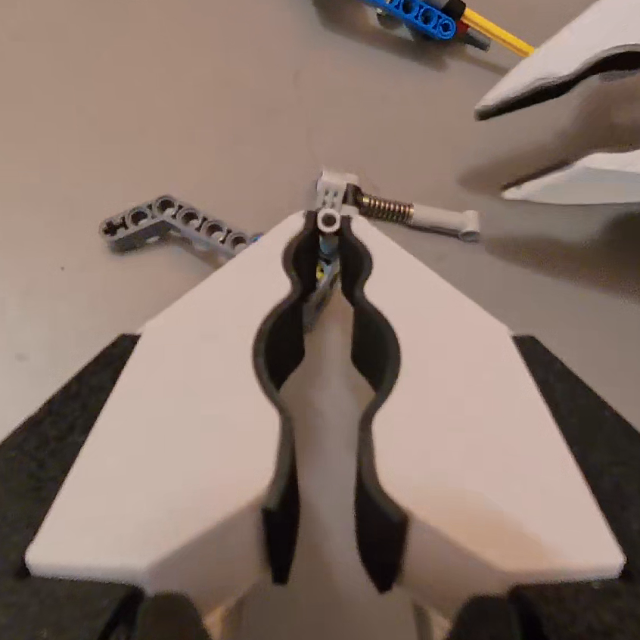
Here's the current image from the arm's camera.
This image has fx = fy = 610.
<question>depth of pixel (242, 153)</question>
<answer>0.198 metres</answer>
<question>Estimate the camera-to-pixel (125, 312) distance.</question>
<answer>0.174 metres</answer>
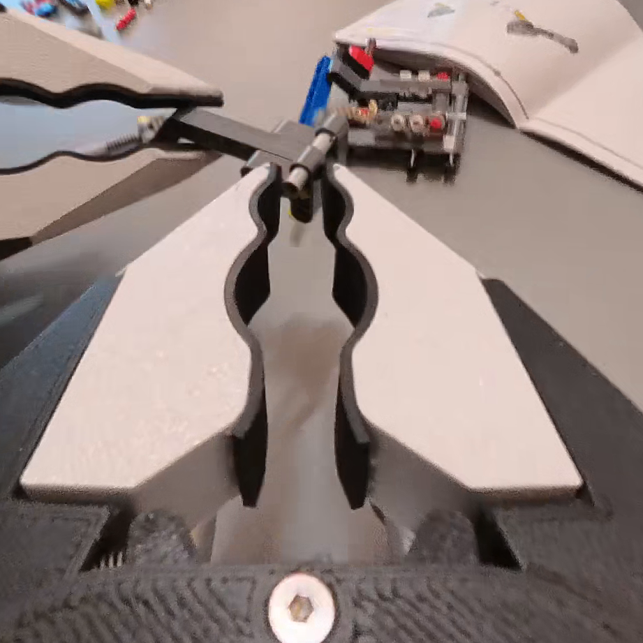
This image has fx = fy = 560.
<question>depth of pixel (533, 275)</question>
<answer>0.208 metres</answer>
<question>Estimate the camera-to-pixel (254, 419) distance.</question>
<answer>0.075 metres</answer>
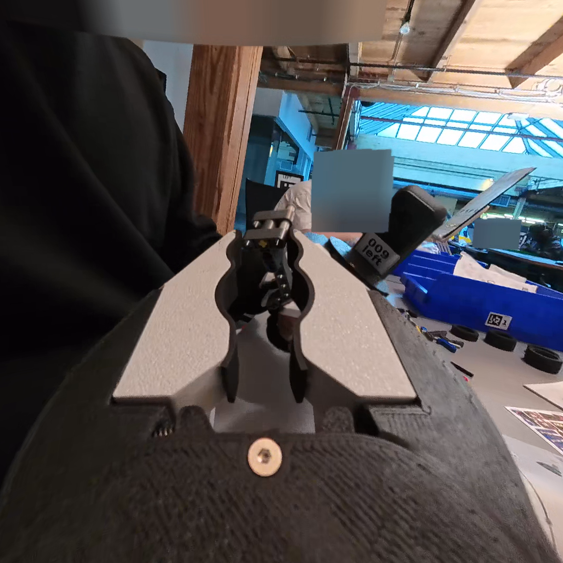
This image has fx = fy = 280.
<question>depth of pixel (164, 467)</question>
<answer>0.050 metres</answer>
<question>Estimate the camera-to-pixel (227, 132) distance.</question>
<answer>0.872 metres</answer>
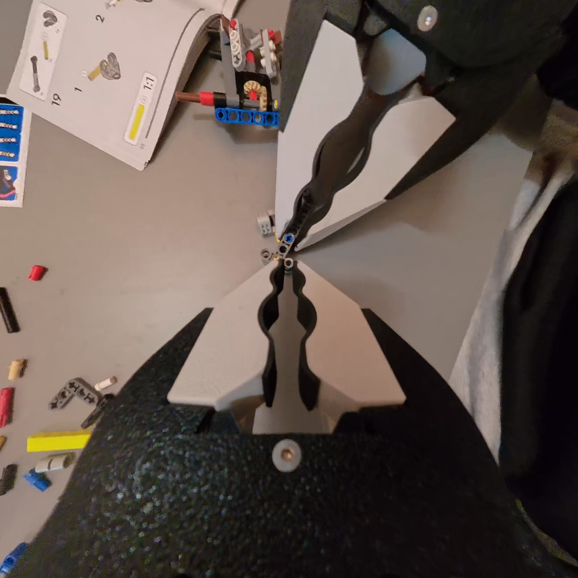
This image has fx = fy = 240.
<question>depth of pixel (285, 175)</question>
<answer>0.129 metres</answer>
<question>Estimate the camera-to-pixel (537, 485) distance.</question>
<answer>0.202 metres</answer>
